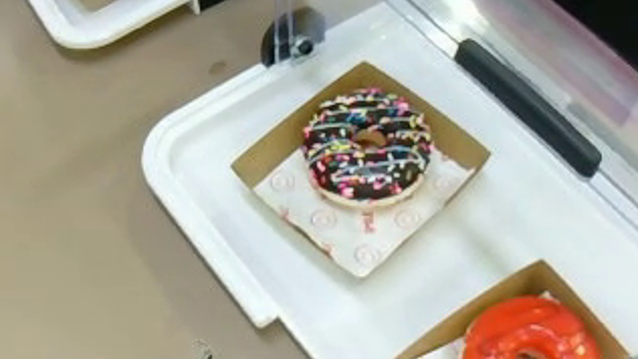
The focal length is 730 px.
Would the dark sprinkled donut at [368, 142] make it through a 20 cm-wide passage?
Yes.
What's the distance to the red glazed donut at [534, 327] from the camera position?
45.1 cm.
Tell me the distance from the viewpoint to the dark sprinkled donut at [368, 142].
52.0 cm.
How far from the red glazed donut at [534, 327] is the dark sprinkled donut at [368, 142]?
17.5 cm.
